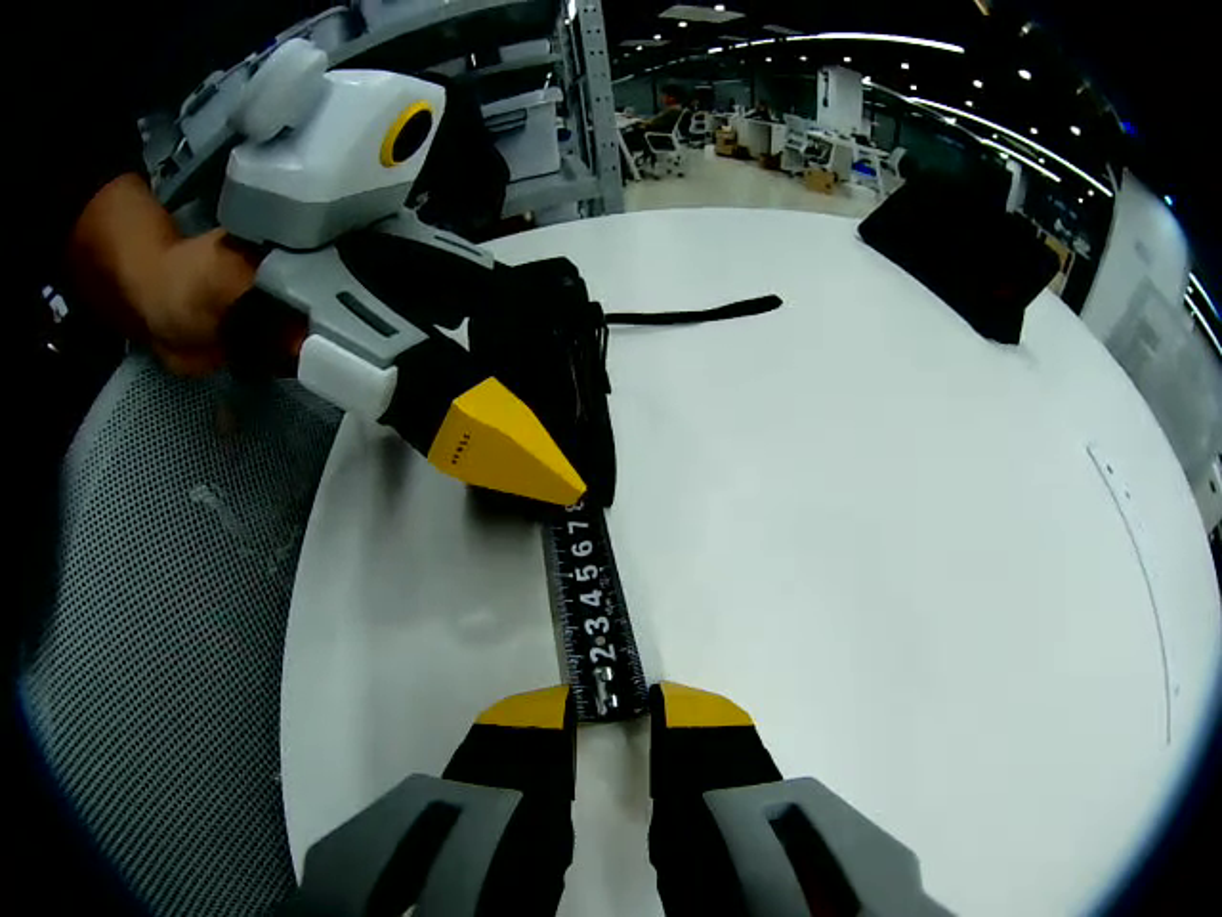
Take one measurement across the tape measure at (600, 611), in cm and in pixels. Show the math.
True span ≈ 2.2 cm
Endpoints: (557, 622), (625, 605)
Span in pixels = √((625 − 557)² + (622 − 605)²) = 70 px
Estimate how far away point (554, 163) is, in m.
0.884
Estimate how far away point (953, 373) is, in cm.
19.7
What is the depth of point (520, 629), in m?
0.142
